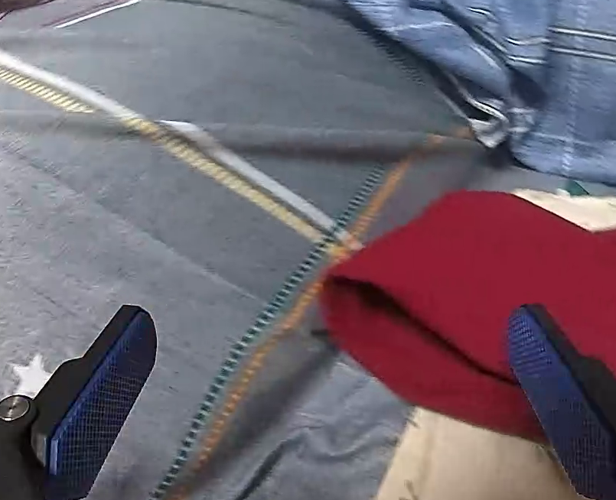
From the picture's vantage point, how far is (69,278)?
6.47 inches

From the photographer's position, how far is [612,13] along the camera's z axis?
25.2cm

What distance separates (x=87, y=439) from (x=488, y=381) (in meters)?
0.141

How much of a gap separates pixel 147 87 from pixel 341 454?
0.187m

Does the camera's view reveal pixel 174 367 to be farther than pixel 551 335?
Yes

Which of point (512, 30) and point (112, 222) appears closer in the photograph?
point (112, 222)

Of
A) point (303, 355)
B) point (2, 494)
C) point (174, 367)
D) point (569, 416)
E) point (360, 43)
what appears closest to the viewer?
point (2, 494)

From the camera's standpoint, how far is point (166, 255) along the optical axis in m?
0.186

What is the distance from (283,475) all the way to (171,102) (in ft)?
0.567

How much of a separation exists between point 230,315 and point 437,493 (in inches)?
4.42

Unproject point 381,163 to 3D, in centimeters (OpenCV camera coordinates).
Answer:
(4.1, -4.8, 26.0)

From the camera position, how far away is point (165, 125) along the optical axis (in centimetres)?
20.2

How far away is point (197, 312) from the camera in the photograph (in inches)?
7.36

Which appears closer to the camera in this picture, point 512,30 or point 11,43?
point 11,43

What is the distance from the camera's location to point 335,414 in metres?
0.197

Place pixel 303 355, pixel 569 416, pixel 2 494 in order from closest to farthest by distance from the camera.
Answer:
pixel 2 494, pixel 569 416, pixel 303 355

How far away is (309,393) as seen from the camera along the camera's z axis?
7.82 inches

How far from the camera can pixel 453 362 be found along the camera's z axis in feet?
0.574

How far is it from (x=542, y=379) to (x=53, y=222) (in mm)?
174

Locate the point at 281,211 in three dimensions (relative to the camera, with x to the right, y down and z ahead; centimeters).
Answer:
(-1.2, -1.8, 21.9)

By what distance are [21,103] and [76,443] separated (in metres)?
0.171

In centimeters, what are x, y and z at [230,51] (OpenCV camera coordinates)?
(-4.2, -10.4, 23.1)

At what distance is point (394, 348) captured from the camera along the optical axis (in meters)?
0.188
